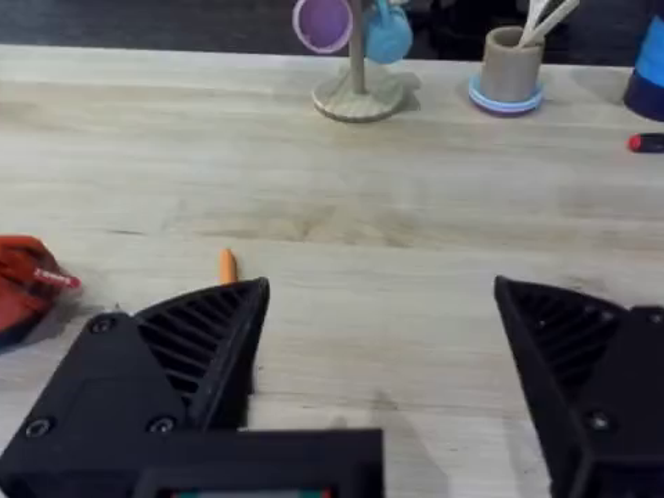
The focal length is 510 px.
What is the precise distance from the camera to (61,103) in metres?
0.579

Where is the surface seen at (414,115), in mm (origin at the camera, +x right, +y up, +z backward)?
(87, 141, -528)

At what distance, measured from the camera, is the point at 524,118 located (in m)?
0.515

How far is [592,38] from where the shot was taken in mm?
2323

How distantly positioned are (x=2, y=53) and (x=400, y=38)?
0.507m

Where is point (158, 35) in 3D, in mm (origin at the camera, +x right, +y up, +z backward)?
(-907, 1127, -2731)

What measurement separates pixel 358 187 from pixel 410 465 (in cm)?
24.6

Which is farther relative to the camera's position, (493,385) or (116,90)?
(116,90)

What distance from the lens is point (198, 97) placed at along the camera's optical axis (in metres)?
0.575

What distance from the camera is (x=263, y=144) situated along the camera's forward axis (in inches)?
19.97

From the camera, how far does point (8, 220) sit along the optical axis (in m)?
0.455

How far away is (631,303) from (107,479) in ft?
1.186

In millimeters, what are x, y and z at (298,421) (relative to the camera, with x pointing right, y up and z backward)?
(-20, -106, -316)

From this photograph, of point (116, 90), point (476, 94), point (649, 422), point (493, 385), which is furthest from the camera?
point (116, 90)

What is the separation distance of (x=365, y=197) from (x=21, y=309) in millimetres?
266

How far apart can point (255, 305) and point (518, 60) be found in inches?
16.76

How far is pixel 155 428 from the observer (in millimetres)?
112

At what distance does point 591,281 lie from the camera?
0.368 metres

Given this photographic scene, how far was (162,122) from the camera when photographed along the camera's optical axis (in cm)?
54.3

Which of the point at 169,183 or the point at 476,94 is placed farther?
the point at 476,94

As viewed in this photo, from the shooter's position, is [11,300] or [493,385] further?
[11,300]

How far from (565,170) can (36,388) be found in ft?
1.483

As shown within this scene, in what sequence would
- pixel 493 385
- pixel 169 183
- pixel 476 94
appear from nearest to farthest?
pixel 493 385 < pixel 169 183 < pixel 476 94
